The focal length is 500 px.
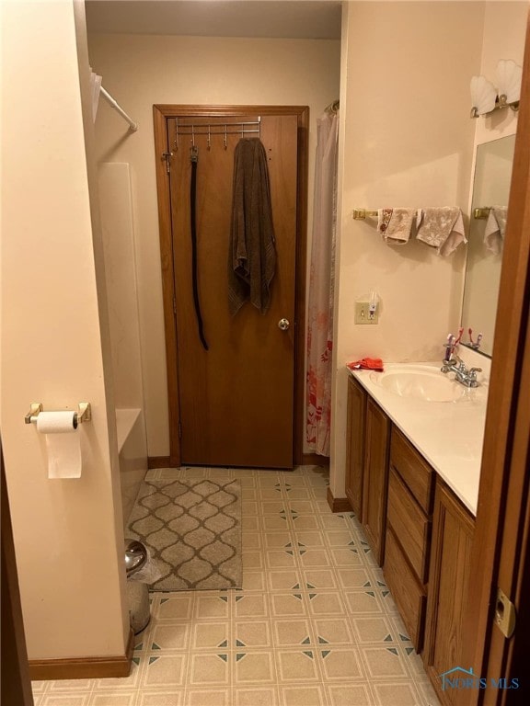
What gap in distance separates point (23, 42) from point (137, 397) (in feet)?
7.16

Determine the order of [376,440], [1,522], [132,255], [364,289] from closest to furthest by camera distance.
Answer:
[1,522] → [376,440] → [364,289] → [132,255]

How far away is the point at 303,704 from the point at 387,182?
2199 mm

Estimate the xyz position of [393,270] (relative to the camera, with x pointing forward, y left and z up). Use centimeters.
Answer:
(250, -65, 42)

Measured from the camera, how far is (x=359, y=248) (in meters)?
2.47

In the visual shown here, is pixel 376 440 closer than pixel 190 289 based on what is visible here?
Yes

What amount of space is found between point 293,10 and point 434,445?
7.18 ft

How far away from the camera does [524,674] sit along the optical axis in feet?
2.28

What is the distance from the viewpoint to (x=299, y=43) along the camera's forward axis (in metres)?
2.80

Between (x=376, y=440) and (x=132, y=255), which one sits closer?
(x=376, y=440)

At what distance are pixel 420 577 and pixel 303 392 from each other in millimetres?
1713

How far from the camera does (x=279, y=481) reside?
317 cm

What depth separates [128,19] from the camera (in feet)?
8.45

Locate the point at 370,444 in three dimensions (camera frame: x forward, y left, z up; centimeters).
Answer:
(222, -47, -41)

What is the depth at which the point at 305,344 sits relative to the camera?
124 inches

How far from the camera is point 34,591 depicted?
169cm

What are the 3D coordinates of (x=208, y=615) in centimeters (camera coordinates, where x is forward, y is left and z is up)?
(207, 24, -110)

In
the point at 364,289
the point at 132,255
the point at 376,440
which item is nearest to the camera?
the point at 376,440

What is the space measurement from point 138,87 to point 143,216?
71cm

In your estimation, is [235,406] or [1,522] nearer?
[1,522]

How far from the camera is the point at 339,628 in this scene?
1992 mm

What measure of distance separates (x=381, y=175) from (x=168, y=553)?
2.13 meters

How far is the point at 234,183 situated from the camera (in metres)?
2.90
